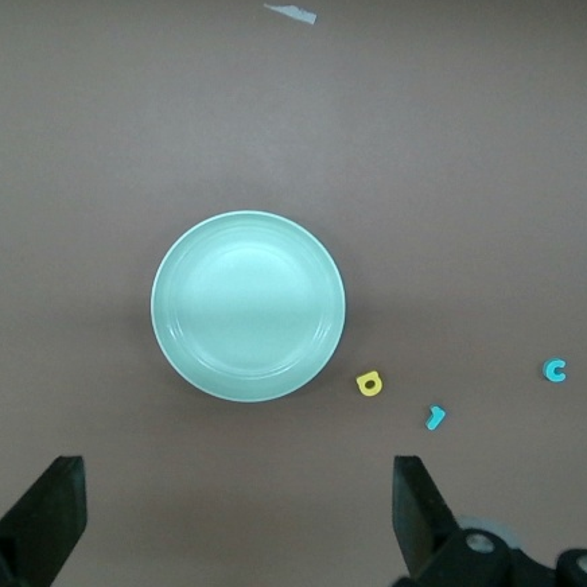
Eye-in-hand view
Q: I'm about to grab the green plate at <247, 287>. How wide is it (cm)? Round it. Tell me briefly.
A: The real width of the green plate at <247, 287> is roughly 20 centimetres.
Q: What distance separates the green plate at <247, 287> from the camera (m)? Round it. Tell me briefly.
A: The green plate at <247, 287> lies at roughly 0.55 metres from the camera.
